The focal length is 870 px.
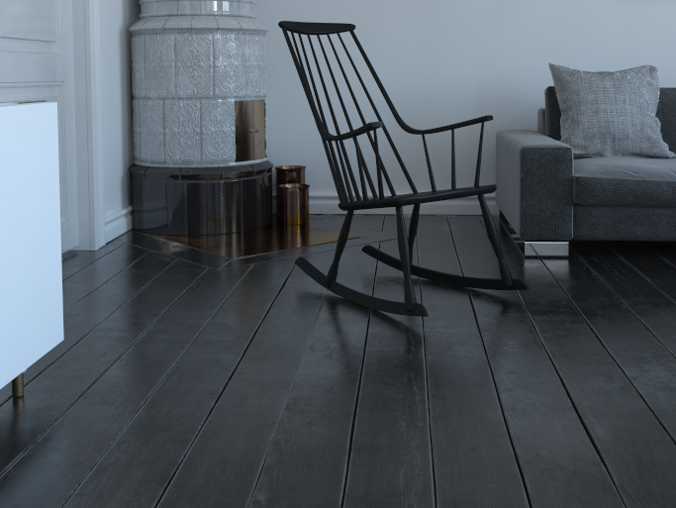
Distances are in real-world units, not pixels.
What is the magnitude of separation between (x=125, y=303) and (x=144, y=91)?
5.15 feet

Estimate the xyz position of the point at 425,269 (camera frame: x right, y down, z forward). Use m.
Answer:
(0.34, 0.06, 3.40)

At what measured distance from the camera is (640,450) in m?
1.92

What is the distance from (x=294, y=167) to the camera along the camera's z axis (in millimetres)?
4900

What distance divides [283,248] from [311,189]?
100 cm

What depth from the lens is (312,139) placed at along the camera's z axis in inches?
193

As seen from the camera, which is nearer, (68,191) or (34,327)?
(34,327)

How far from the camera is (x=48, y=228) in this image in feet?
7.07

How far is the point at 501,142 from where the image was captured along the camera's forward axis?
4406mm

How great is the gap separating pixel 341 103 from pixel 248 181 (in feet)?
3.80

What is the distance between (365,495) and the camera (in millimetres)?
1729

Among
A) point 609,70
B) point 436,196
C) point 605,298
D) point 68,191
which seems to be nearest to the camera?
point 436,196

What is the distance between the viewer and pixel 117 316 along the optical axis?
2.94m

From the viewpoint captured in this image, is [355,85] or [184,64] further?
[355,85]

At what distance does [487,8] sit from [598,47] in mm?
641

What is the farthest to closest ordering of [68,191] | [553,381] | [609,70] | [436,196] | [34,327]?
[609,70] > [68,191] > [436,196] > [553,381] > [34,327]

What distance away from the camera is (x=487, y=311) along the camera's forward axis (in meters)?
2.97

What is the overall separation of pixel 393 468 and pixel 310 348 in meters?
0.80

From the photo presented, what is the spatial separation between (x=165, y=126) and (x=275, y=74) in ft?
2.77

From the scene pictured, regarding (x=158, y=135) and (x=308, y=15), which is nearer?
(x=158, y=135)

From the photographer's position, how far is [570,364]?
244cm

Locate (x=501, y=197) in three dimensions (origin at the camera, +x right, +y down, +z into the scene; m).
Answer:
(0.83, -0.29, 4.45)

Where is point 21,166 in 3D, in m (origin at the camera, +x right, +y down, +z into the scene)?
(-0.72, -0.20, 1.98)
